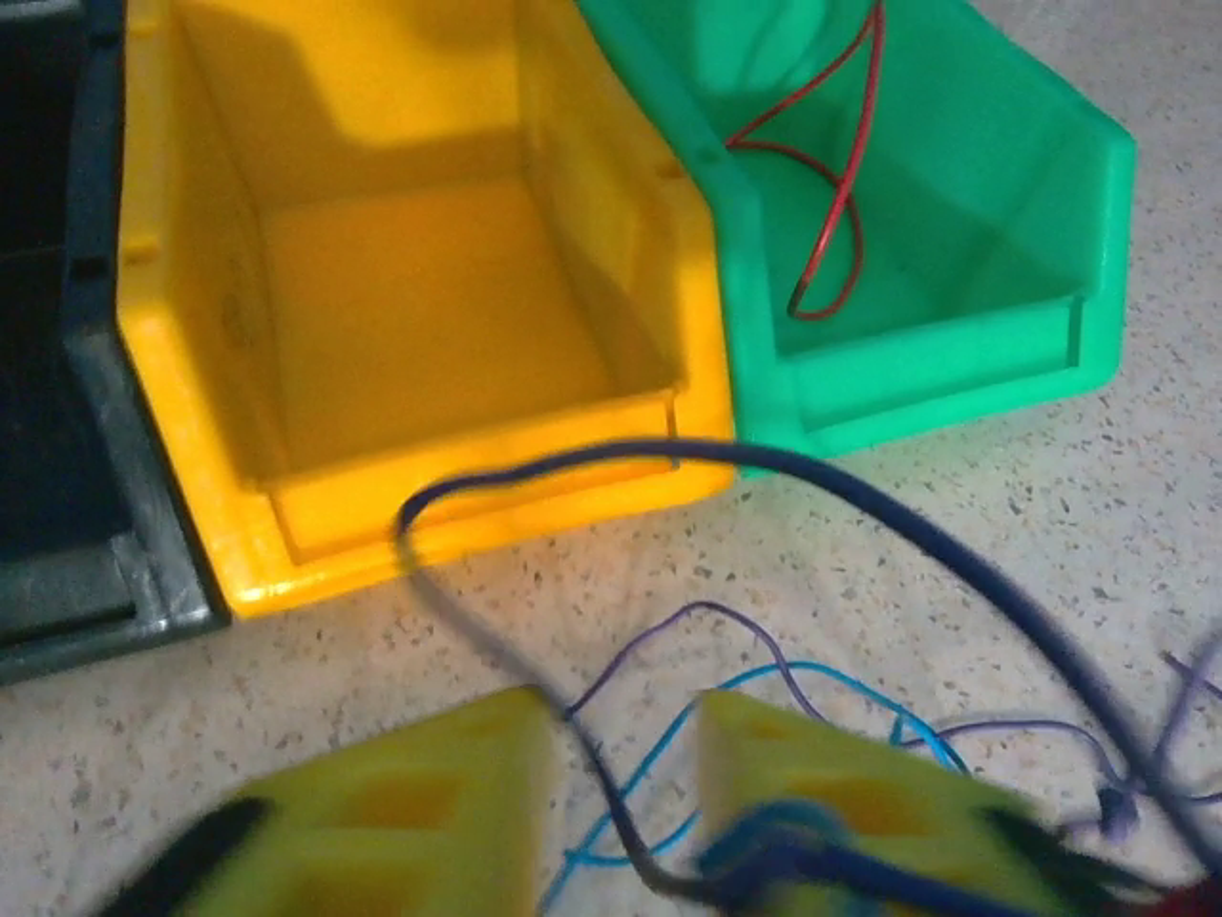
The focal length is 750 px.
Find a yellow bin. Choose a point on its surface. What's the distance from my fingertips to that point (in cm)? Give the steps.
Where the fingertips would meet: at (621, 730), depth ~ 9.3 cm
Yellow bin: at (417, 256), depth ~ 25.9 cm
Forward = object depth - fingertip depth = 25.9 - 9.3 = 16.6 cm
Right of the fingertips ~ -6.9 cm
Down from the fingertips ~ -10.4 cm
Total distance = sqrt(forward**2 + right**2 + down**2) = sqrt(16.6**2 + (-6.9)**2 + (-10.4)**2) = 20.8 cm
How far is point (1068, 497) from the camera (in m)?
0.222
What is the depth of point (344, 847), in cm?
5.9
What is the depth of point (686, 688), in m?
0.184
